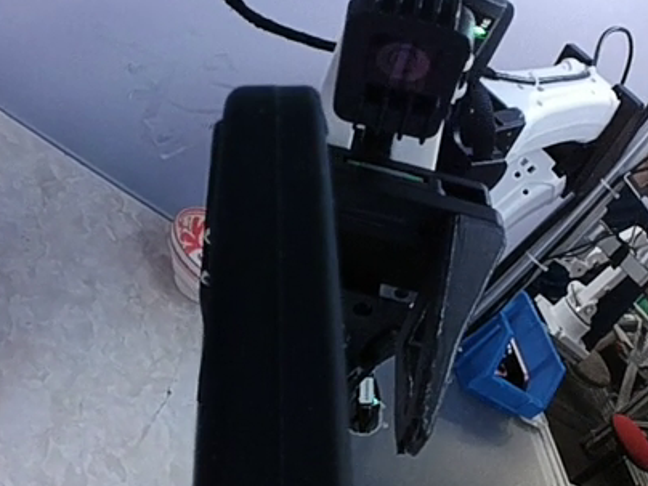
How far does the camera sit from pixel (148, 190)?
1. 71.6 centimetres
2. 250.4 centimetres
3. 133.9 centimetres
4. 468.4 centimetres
1
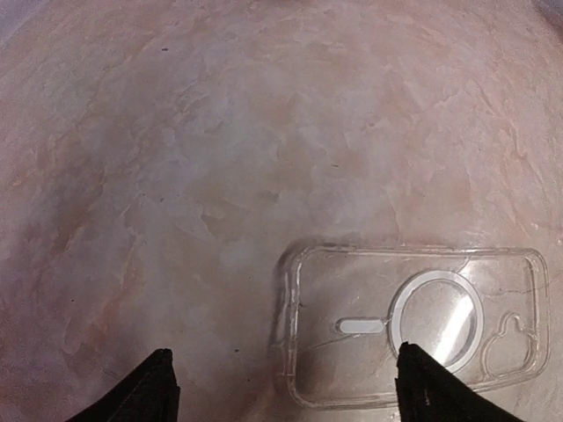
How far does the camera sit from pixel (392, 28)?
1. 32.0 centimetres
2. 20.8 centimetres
2
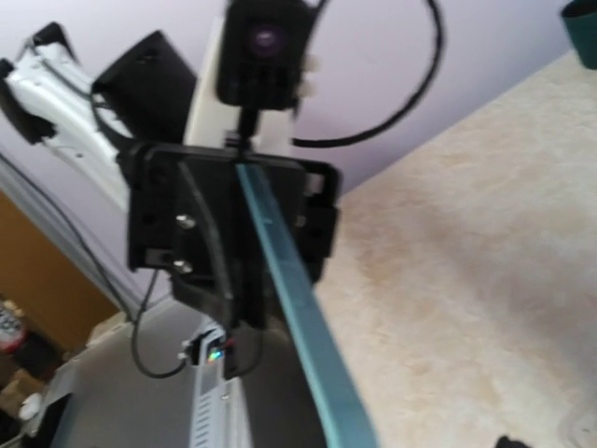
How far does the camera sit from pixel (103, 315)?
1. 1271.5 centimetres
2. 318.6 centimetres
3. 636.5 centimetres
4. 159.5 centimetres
4
